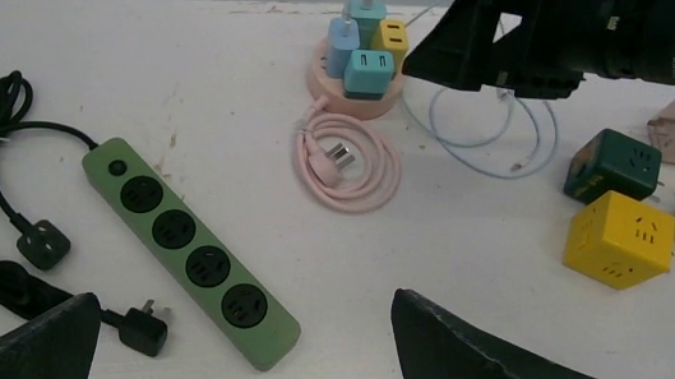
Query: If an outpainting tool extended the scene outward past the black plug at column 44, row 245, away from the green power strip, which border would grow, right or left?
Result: Left
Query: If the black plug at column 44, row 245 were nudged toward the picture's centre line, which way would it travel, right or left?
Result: Right
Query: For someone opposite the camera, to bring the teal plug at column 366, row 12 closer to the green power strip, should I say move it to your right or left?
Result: Right
